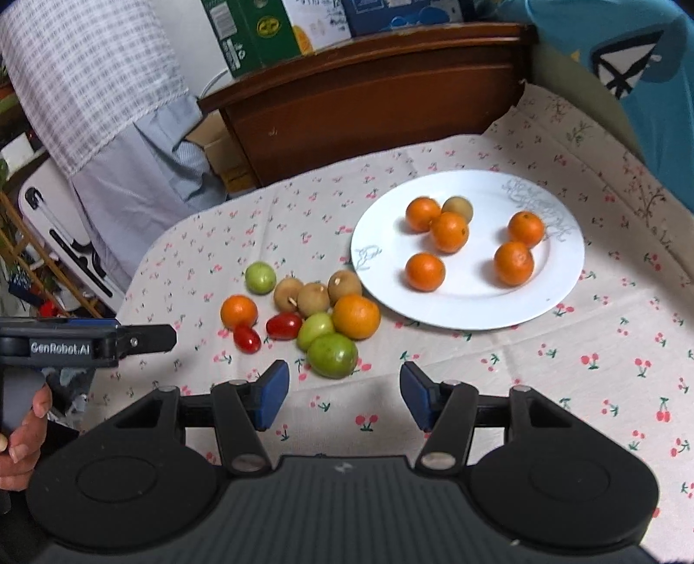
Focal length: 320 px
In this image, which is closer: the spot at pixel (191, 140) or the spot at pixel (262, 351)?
spot at pixel (262, 351)

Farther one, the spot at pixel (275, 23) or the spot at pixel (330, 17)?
spot at pixel (330, 17)

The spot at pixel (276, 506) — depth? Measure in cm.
4.5

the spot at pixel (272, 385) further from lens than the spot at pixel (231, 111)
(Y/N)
N

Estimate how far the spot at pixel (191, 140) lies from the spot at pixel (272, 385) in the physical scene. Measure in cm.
69.0

